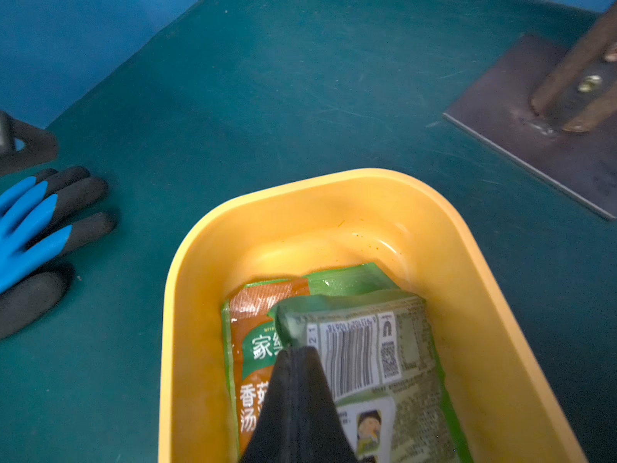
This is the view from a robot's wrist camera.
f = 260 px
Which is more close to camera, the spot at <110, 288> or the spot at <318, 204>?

The spot at <318, 204>.

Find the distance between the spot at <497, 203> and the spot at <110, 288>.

32.4 cm.

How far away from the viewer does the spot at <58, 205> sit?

20.4 cm.

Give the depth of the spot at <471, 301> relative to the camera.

15.4 cm.

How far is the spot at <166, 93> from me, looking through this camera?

29.1 cm.

